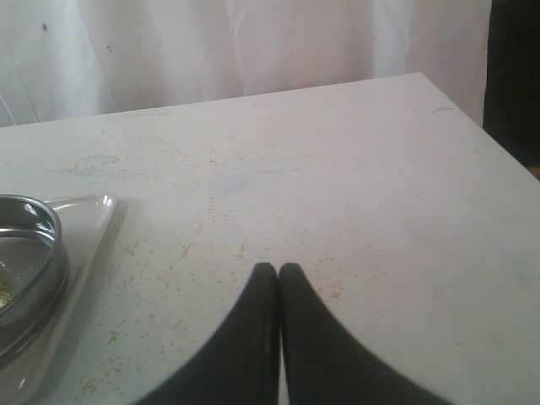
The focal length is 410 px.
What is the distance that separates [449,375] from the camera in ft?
0.85

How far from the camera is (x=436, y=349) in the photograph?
27.5 centimetres

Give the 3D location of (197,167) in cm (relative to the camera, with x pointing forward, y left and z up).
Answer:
(51.6, 8.8, 2.2)

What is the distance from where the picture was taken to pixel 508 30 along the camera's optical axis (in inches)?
27.98

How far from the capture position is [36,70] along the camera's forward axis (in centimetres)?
72.4

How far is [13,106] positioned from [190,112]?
0.34 metres

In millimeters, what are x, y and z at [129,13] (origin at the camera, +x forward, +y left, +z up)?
(685, 228, 280)

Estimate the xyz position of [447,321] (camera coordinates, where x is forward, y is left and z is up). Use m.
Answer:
(0.292, -0.124, -0.095)

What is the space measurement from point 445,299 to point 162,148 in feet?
1.33

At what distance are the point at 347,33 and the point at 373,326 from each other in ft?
1.84

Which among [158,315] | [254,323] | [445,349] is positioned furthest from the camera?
[158,315]

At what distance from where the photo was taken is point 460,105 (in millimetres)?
787

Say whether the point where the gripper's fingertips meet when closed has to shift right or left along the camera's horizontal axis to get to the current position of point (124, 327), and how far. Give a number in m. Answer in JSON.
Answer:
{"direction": "left", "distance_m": 0.112}

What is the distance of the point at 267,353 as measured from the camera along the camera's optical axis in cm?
7.5

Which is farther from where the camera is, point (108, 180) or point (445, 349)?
point (108, 180)

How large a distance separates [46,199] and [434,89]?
1.822 ft

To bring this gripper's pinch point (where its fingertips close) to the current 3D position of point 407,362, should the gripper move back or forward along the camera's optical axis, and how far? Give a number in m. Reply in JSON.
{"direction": "forward", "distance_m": 0.150}

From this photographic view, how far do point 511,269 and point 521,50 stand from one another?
55.7 centimetres

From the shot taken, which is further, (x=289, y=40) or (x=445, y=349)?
(x=289, y=40)

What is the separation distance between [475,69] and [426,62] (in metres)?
0.09

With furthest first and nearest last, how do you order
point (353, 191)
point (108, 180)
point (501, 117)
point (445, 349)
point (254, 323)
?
point (501, 117), point (108, 180), point (353, 191), point (445, 349), point (254, 323)

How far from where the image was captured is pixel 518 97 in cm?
76.7

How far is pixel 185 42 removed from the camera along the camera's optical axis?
71.4 cm

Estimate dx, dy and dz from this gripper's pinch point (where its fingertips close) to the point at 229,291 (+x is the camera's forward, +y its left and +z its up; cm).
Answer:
(21.9, 3.4, -5.3)

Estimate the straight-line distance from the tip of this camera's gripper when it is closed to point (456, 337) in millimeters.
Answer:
214

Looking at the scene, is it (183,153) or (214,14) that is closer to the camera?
(183,153)

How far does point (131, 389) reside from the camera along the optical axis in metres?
0.28
